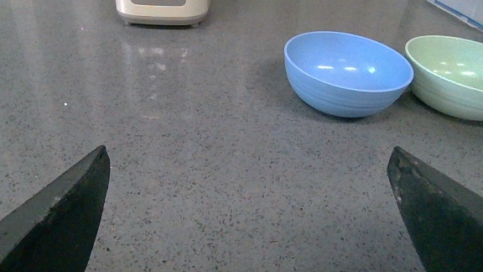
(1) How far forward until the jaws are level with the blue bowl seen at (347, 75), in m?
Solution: 0.284 meters
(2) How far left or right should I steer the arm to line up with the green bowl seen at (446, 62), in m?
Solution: 0.290 meters to the right
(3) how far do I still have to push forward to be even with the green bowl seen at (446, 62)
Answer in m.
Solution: 0.307 meters
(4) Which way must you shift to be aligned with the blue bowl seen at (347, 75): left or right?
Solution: Right
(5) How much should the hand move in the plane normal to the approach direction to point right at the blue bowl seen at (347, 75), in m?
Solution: 0.154 meters to the right / 0.121 meters down
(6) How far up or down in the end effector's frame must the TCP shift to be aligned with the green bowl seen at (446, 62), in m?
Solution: 0.115 meters down
